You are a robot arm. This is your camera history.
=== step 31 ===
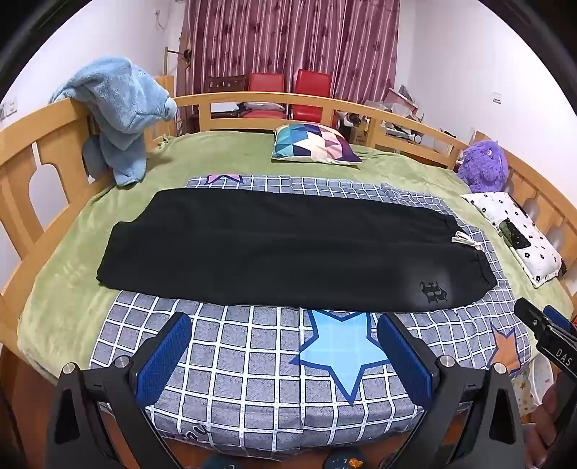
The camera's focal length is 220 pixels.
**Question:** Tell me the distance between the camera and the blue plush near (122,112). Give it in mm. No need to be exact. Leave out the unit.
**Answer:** 439

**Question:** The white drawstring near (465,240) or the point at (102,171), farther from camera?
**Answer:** point at (102,171)

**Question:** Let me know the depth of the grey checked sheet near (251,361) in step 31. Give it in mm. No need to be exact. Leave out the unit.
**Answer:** 282

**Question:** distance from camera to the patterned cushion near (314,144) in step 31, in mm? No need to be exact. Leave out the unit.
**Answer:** 834

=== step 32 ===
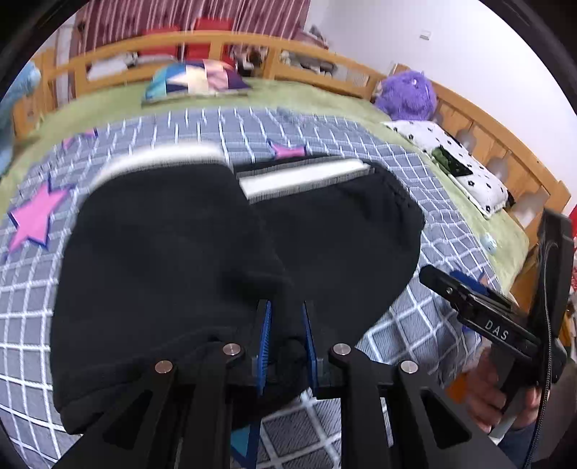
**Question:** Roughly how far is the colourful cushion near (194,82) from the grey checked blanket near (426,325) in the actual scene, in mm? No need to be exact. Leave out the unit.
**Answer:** 839

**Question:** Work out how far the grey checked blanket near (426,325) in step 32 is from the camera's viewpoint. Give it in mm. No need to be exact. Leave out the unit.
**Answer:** 221

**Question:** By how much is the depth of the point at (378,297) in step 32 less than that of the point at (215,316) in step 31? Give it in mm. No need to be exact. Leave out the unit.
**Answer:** 121

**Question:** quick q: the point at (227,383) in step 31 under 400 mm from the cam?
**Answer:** Yes

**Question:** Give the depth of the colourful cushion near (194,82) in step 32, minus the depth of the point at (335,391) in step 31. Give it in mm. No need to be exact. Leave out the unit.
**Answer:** 265

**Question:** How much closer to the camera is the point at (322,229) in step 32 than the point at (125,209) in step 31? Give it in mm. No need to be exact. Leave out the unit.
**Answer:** 291

